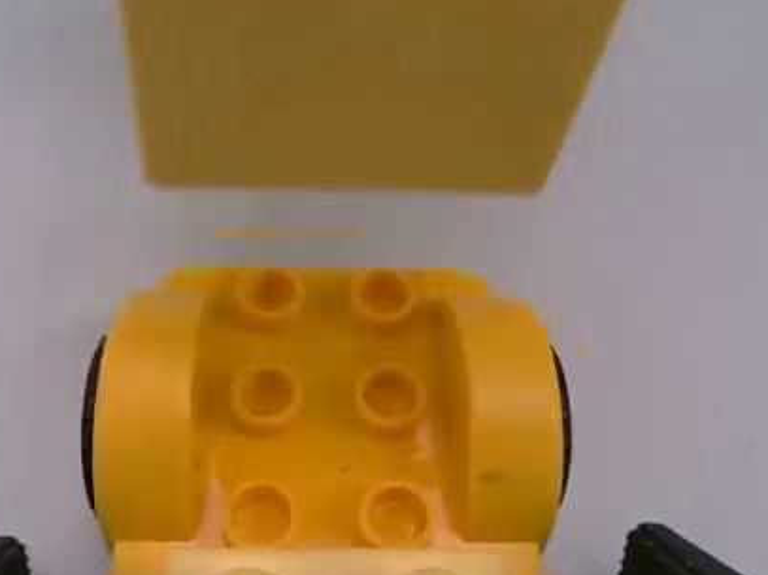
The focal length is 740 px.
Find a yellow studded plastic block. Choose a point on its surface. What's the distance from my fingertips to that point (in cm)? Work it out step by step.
Where the fingertips would meet: at (325, 572), depth ~ 9.5 cm
Yellow studded plastic block: at (370, 16), depth ~ 4.7 cm
Ahead = object depth - fingertip depth = 4.7 - 9.5 = -4.8 cm
Right of the fingertips ~ 0.3 cm
Down from the fingertips ~ -5.3 cm
Distance = sqrt(ahead**2 + right**2 + down**2) = sqrt((-4.8)**2 + 0.3**2 + (-5.3)**2) = 7.2 cm
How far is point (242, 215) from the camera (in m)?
0.144
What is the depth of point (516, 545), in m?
0.088
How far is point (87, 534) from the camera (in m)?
0.108
